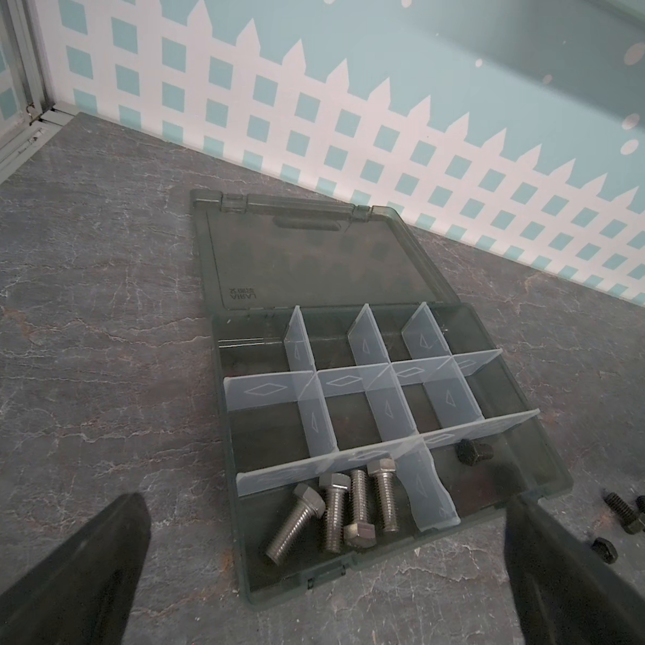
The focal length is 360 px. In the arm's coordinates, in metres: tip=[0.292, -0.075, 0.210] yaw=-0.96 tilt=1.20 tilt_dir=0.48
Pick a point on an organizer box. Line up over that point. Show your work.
Organizer box: at (302, 251)
Going straight down, the gripper lands at: (222, 595)
Offset right in the picture ≈ 0.043 m
Offset up in the picture ≈ 0.329 m
Picture right, in the arm's axes = (cos(yaw), sin(yaw)) = (cos(-0.96), sin(-0.96)) = (0.574, -0.819)
Picture up, in the arm's axes = (-sin(yaw), cos(yaw)) = (0.819, 0.574)
Move = offset right * picture right + offset up * picture up = 0.043 * (0.574, -0.819) + 0.329 * (0.819, 0.574) = (0.294, 0.154) m
Goal = tip + move = (0.292, -0.075) + (0.294, 0.154) = (0.586, 0.079) m
Distance to move = sqrt(0.294^2 + 0.154^2) = 0.332 m
Lined up to begin with (within 0.02 m)? 0.332 >= 0.02, so no
